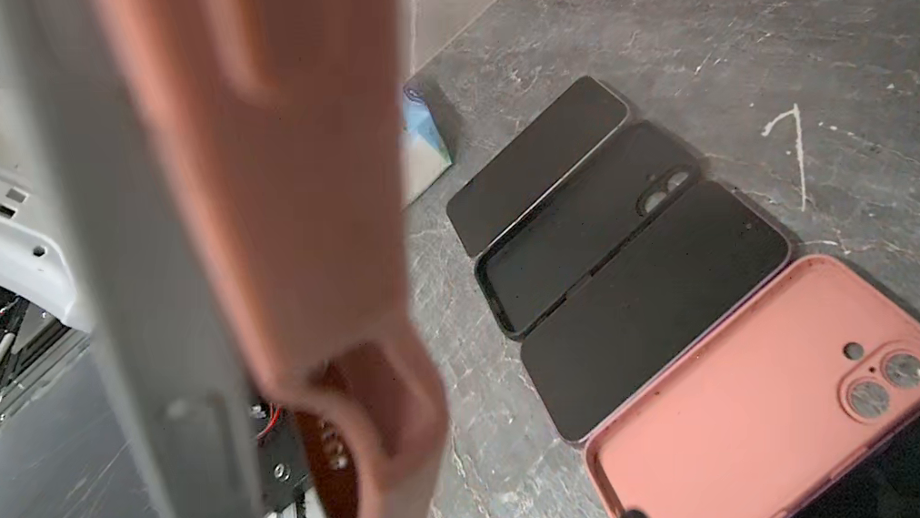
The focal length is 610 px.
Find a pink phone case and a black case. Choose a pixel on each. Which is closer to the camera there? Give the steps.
Pink phone case: pixel (717, 451), depth ≈ 27.1 cm
Black case: pixel (638, 171), depth ≈ 38.6 cm
Comparison: 27.1 < 38.6
Answer: pink phone case
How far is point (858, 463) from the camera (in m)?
0.24
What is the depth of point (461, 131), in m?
0.54
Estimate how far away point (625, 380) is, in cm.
31.3
